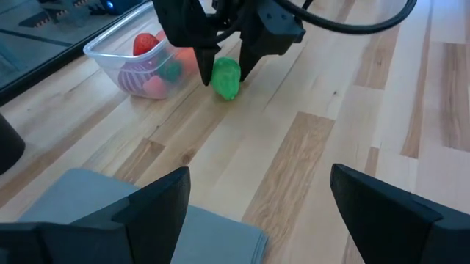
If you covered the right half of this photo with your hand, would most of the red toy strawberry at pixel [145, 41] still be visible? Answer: yes
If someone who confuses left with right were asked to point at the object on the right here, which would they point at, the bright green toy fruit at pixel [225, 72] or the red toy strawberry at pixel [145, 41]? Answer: the red toy strawberry
